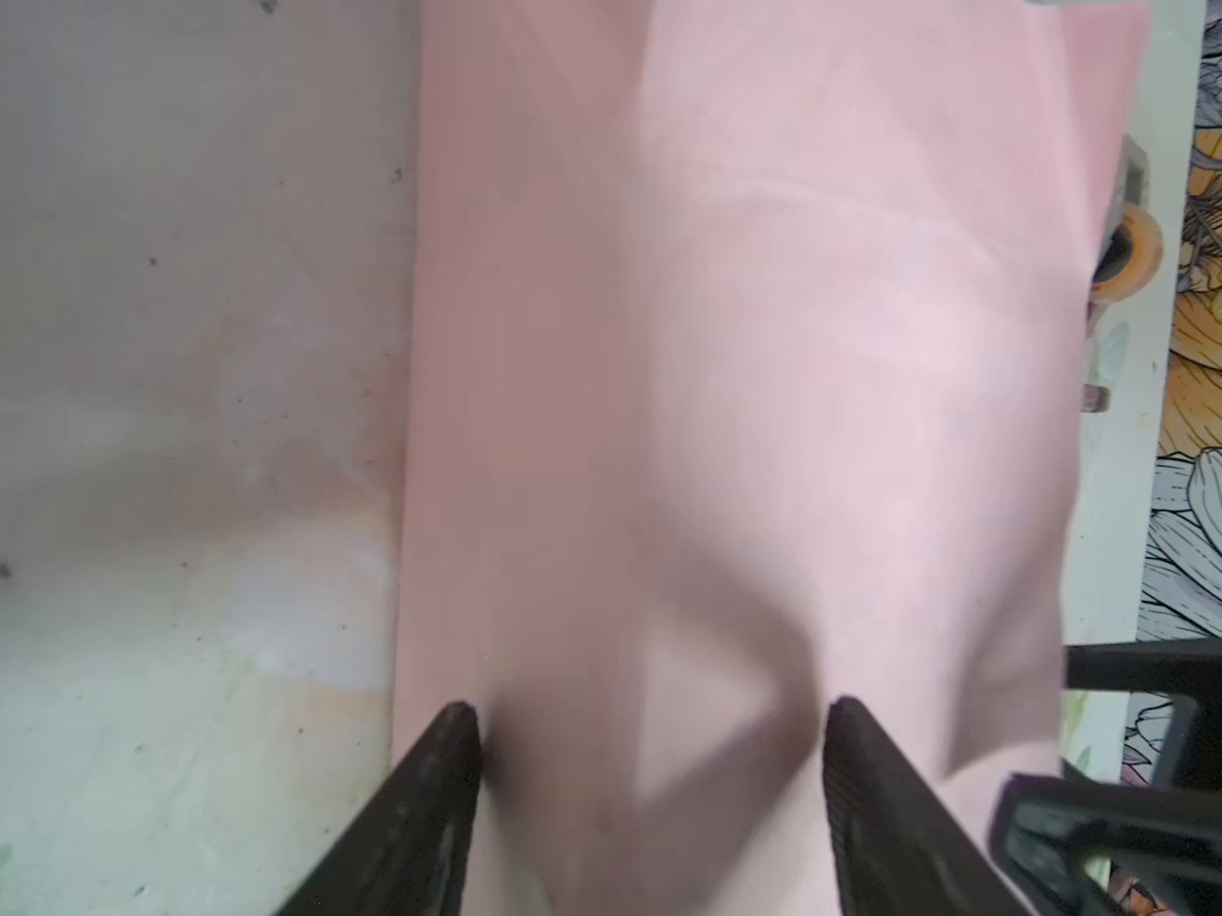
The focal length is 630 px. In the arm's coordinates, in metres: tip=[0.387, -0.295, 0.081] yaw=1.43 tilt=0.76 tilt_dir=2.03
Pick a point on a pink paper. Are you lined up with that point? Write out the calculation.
Pink paper: pixel (767, 140)
Going straight down, the gripper lands at: (650, 745)
Gap right in the picture: about -0.004 m
Gap up in the picture: about 0.076 m
Picture right, in the arm's axes = (cos(yaw), sin(yaw)) = (cos(1.43), sin(1.43)) = (0.140, 0.990)
Picture up, in the arm's axes = (-sin(yaw), cos(yaw)) = (-0.990, 0.140)
Move = gap right * picture right + gap up * picture up = -0.004 * (0.140, 0.990) + 0.076 * (-0.990, 0.140) = (-0.076, 0.007) m
Goal = tip + move = (0.387, -0.295) + (-0.076, 0.007) = (0.311, -0.288) m
Length of the move = sqrt((-0.076)^2 + 0.007^2) = 0.076 m
Lined up (within 0.02 m)? 0.076 >= 0.02, so no
